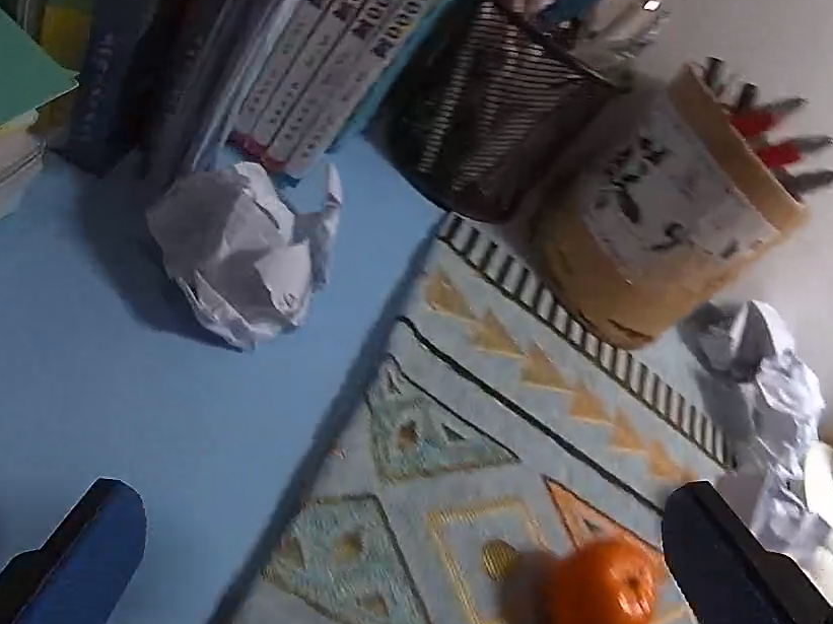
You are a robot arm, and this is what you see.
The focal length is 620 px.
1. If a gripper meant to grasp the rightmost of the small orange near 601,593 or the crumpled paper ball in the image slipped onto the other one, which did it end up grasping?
the crumpled paper ball
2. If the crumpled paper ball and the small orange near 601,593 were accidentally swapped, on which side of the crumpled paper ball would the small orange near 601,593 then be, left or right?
left
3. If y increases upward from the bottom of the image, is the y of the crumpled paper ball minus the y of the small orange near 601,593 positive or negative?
positive
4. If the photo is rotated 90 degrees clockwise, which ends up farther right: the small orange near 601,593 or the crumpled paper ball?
the crumpled paper ball
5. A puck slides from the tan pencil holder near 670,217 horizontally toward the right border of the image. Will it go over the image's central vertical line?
no
